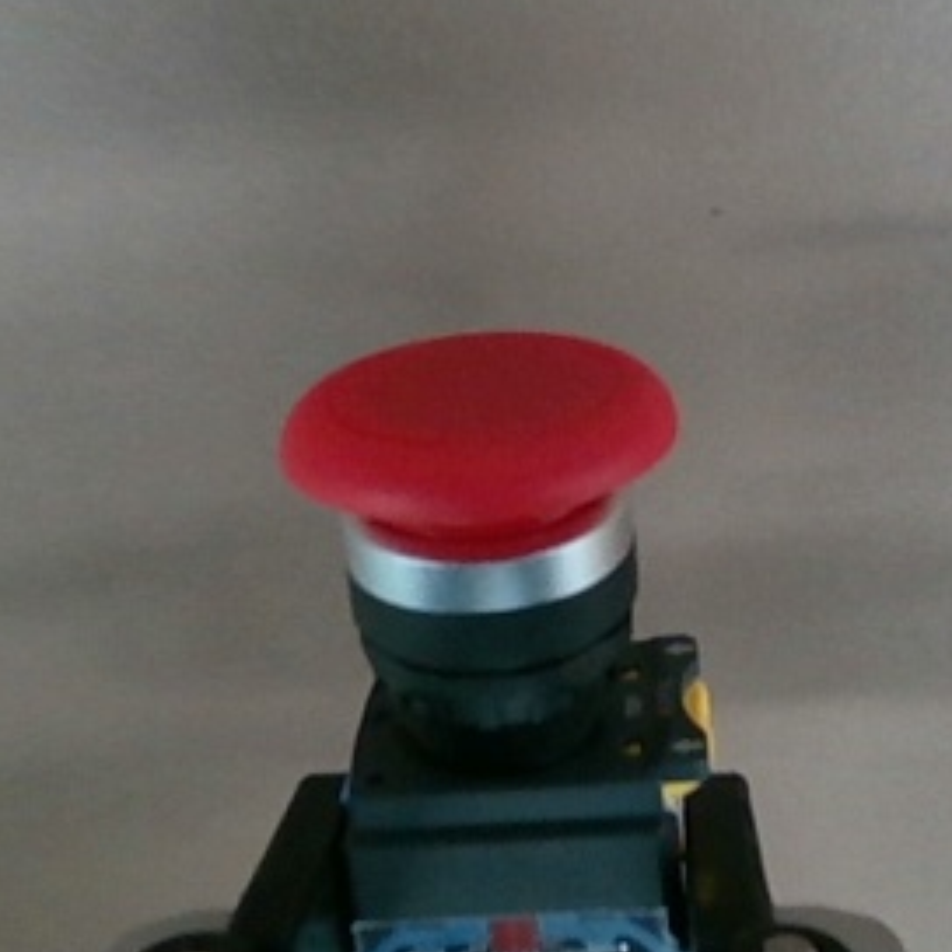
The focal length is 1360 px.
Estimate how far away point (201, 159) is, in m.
0.195
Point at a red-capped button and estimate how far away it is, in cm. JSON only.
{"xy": [481, 449], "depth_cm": 12.7}
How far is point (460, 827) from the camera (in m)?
0.137
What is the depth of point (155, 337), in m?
0.204
